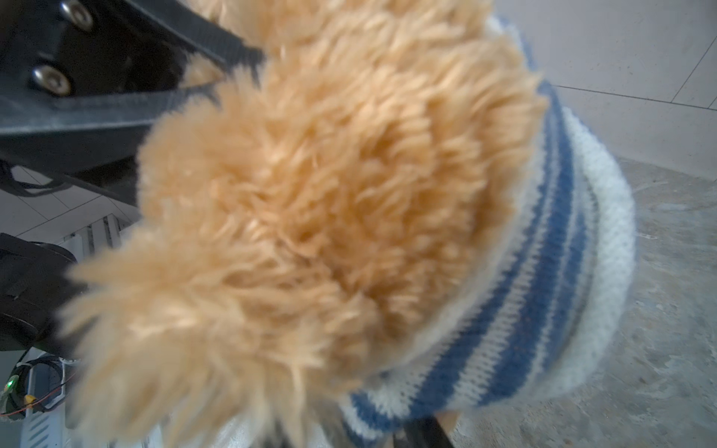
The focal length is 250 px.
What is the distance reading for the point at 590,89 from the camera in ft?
1.404

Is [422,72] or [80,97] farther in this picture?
[80,97]

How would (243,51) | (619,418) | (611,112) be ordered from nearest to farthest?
(243,51) < (619,418) < (611,112)

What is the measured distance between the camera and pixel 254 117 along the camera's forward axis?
0.054 metres

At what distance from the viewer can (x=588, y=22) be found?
39.3 centimetres

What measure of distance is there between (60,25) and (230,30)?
48 mm

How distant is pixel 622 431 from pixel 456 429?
0.134 metres

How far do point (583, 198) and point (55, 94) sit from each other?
0.152 metres

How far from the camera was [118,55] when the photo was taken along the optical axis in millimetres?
87

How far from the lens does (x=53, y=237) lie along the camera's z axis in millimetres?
497

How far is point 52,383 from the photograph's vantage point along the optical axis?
0.939 feet

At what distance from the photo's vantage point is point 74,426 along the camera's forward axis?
10.35 inches

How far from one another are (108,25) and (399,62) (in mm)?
100

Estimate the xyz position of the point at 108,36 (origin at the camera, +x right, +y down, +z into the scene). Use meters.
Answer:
(-0.078, -0.064, 0.084)

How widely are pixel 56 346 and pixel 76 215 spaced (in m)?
0.346

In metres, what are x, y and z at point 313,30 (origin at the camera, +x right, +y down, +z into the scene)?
(-0.007, -0.044, 0.057)

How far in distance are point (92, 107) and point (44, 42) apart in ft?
0.075

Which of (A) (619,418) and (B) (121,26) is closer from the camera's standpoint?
(B) (121,26)

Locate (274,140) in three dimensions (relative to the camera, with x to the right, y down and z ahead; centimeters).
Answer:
(-1.4, -1.9, 5.1)

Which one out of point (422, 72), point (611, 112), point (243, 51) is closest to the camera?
point (422, 72)

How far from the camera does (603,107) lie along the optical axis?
0.425m

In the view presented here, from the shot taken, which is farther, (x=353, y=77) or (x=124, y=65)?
(x=124, y=65)

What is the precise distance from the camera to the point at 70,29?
0.077 metres
